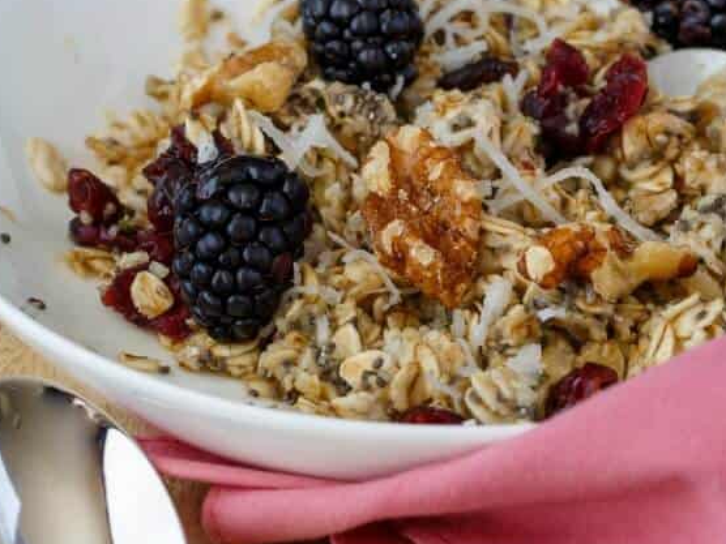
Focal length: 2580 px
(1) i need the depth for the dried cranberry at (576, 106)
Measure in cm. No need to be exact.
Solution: about 38 cm
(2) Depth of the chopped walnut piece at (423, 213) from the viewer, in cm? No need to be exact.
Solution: about 36 cm
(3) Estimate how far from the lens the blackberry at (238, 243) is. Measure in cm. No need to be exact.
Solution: about 35 cm
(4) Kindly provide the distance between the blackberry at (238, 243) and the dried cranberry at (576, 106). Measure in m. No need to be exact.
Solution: about 0.06 m
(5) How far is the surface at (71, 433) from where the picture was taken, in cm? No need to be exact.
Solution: about 34 cm
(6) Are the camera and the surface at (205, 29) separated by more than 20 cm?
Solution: yep
